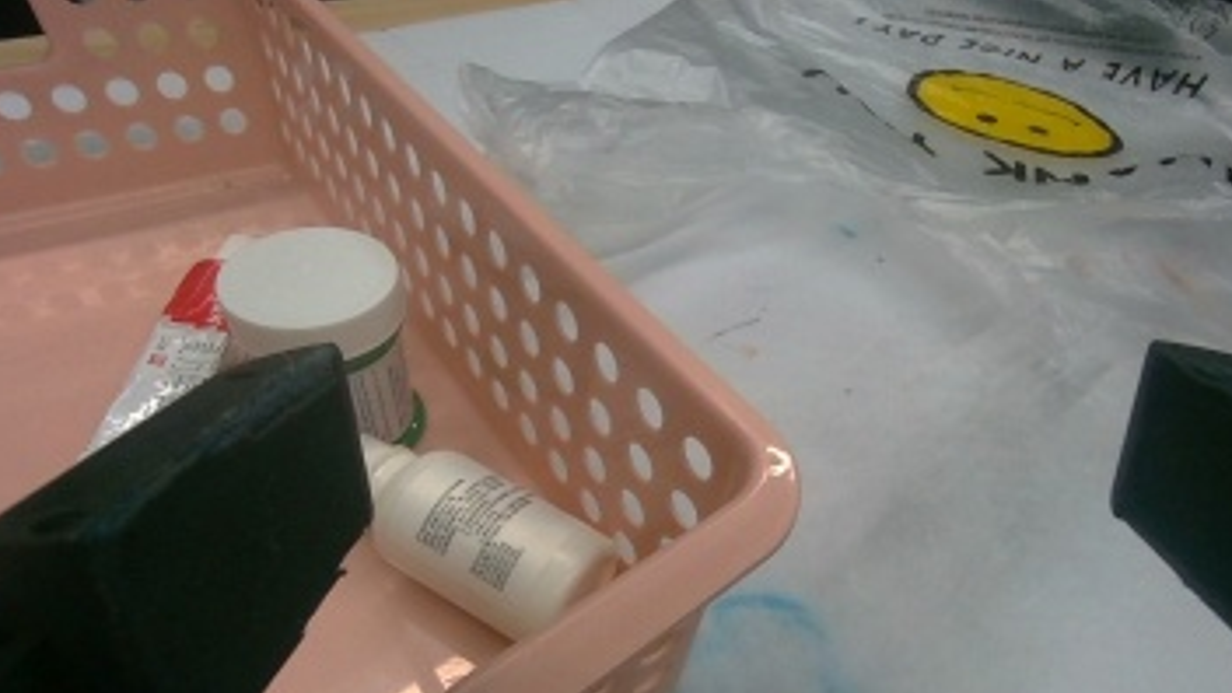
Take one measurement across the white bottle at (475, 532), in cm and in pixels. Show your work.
Actual span ≈ 2.9 cm
Edge pixels: (442, 594), (504, 480)
Span in the image = √((504 - 442)² + (594 - 480)²) = 130 px
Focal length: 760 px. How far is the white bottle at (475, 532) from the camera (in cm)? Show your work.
Distance = focal length × actual span / span in the image = 760 × 2.9 / 130 = 17.0 cm
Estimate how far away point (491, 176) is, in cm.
17.1
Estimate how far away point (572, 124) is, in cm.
35.1
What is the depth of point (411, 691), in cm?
17.1
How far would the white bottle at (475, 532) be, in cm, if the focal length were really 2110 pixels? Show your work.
Distance = focal length × actual span / span in the image = 2110 × 2.9 / 130 = 47.1 cm
